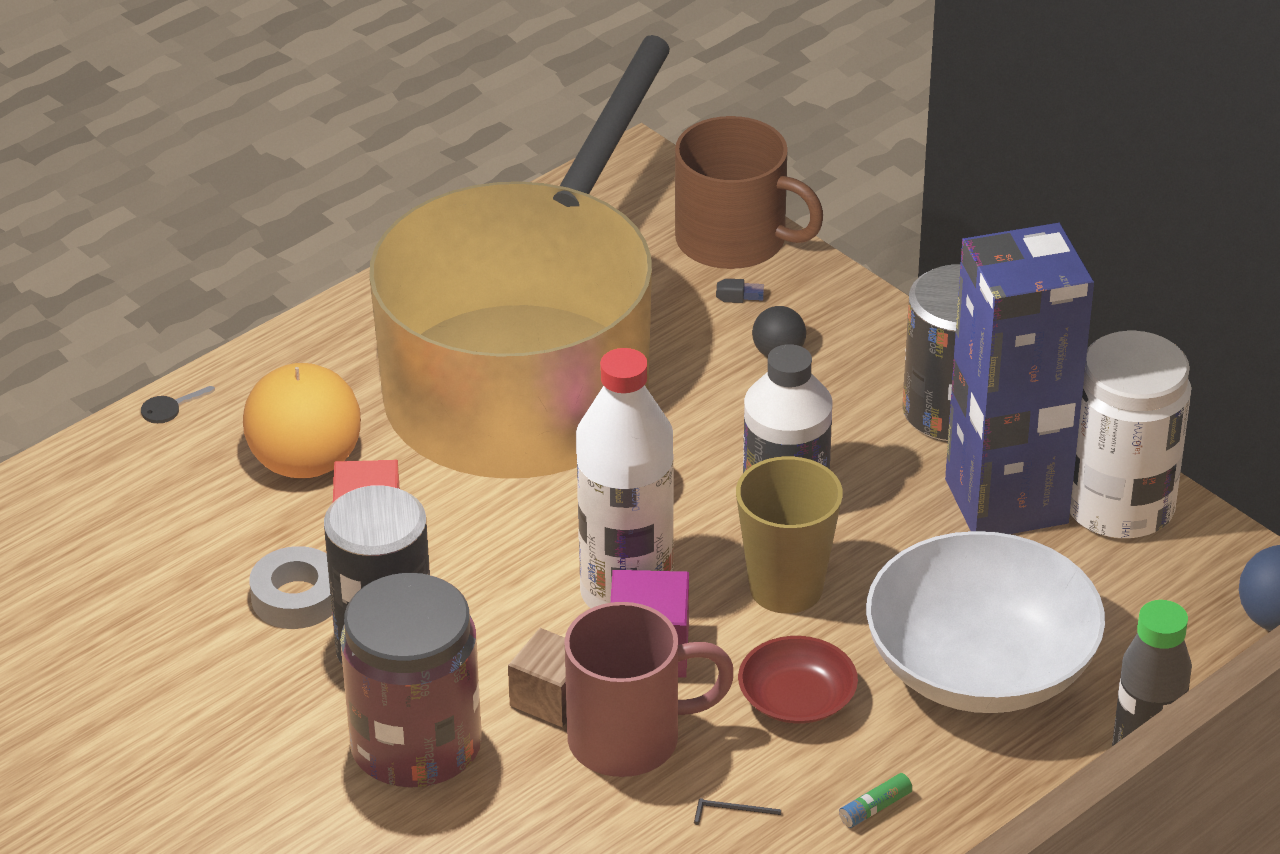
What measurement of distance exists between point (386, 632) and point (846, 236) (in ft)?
5.484

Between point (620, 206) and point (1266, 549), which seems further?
point (620, 206)

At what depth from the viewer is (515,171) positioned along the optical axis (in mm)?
3757

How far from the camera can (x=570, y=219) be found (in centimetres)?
243.8

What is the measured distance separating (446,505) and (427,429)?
0.189 feet

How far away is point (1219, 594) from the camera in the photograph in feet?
7.426

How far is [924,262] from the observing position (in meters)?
3.079

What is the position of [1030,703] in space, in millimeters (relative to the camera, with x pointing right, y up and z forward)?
(251, -178, 2141)

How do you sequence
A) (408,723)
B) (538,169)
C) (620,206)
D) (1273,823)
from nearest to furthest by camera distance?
(1273,823)
(408,723)
(620,206)
(538,169)

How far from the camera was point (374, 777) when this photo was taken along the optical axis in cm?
213.1

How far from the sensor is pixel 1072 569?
7.272 ft

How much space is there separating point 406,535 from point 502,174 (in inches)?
65.26

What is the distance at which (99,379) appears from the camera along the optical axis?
3.487m

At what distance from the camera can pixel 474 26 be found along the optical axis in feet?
13.047

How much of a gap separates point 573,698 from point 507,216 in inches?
18.41

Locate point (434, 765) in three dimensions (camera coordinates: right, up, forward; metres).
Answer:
(-0.131, -0.215, 2.116)

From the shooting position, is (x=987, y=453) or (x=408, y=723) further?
(x=987, y=453)
